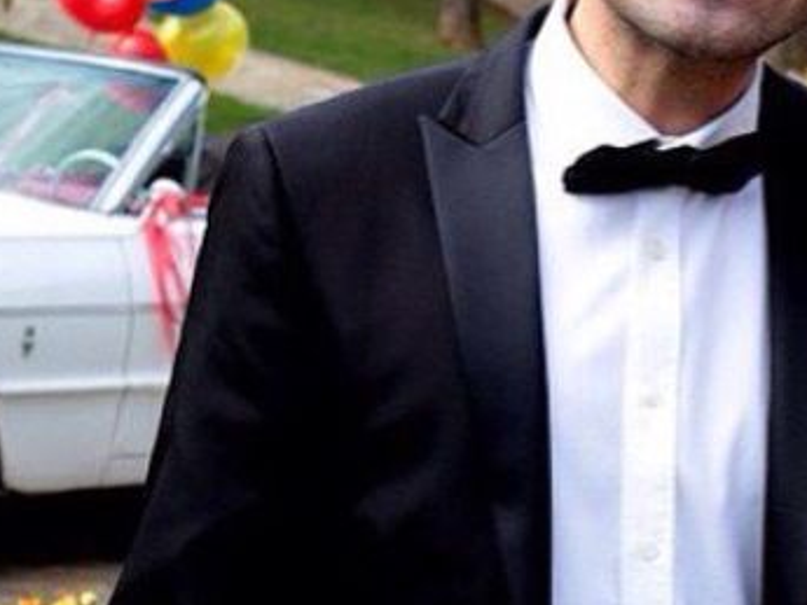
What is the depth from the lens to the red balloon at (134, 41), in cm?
1153.9
